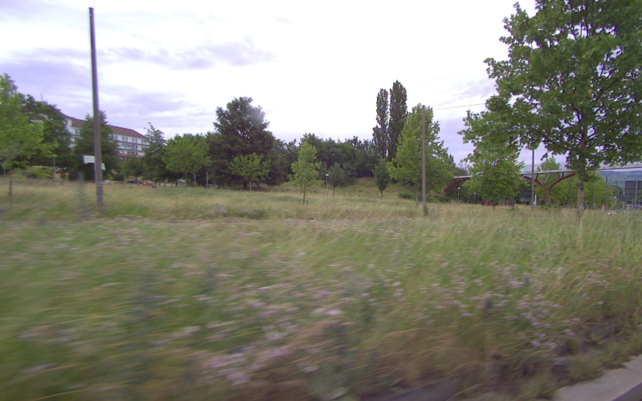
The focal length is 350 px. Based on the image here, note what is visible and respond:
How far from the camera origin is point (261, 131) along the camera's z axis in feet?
184

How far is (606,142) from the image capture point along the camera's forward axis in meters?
12.2

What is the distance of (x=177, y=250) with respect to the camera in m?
3.38

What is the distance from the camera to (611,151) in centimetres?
1294

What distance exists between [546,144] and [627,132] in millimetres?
2750

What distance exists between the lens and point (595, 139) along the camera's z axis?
10.5m

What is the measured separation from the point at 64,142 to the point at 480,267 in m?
58.7

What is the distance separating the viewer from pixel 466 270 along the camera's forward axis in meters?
4.14

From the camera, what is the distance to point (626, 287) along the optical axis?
391 cm

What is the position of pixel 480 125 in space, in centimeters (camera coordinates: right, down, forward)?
(541, -246, 1191)

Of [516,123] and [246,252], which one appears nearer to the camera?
[246,252]

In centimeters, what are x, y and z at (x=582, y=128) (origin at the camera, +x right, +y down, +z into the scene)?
(887, -234, 1185)

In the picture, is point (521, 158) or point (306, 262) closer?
point (306, 262)

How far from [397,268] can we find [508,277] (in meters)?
1.25

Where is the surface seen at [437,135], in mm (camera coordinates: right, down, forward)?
(13257, -7045, 39708)

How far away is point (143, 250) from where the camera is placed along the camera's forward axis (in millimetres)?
3642

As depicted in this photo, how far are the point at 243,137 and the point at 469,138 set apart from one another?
46858 millimetres

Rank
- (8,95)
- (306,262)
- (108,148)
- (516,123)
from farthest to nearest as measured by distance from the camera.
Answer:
(108,148) > (8,95) > (516,123) > (306,262)

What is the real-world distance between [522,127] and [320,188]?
54.9 meters

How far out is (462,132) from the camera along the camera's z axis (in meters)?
13.9

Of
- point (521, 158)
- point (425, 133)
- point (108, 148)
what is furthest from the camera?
point (108, 148)

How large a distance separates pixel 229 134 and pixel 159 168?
15953 millimetres
